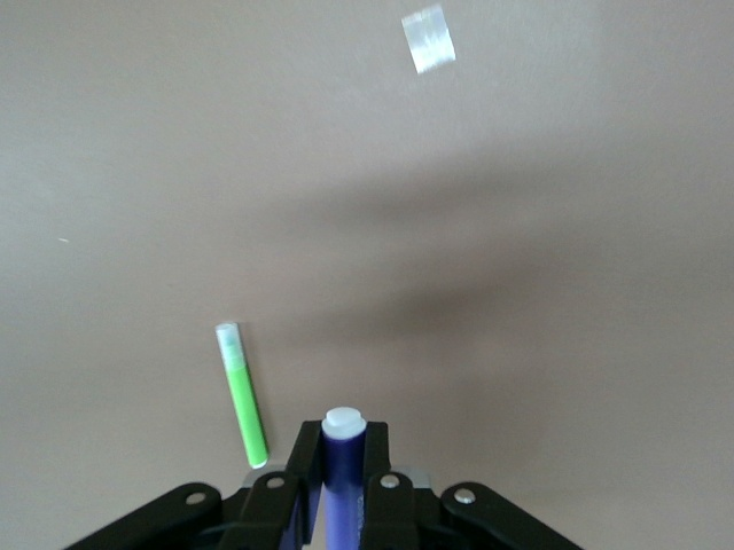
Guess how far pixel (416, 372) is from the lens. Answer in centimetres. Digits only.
32.8
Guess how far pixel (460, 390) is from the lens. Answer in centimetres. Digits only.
32.7
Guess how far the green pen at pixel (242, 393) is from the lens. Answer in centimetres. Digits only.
34.5
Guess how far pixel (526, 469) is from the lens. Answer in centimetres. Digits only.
34.0
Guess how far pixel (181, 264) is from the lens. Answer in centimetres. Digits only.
32.1
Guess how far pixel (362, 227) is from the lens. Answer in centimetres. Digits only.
29.6
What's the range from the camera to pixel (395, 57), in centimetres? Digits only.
25.2
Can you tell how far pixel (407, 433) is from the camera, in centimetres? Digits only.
34.6
